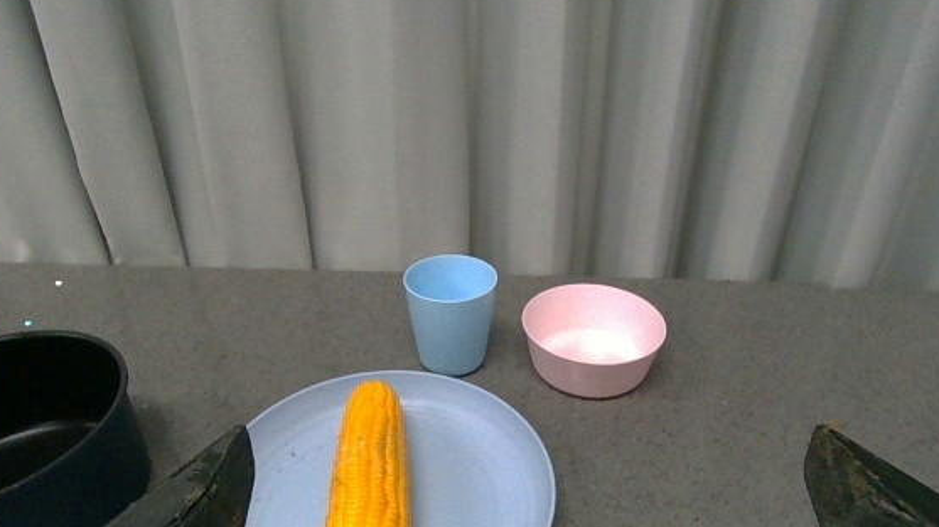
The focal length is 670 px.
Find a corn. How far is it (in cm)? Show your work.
Location: (368, 524)
Opposite edges: (332, 481), (408, 487)
Span in the image = √((408 - 332)² + (487 - 481)²) = 76 px
True span ≈ 4.6 cm
Distance from the camera = focal length · true span / span in the image = 670 · 4.6 / 76 = 40.6 cm
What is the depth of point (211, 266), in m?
0.749
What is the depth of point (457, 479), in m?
0.467
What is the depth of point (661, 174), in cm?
67.5
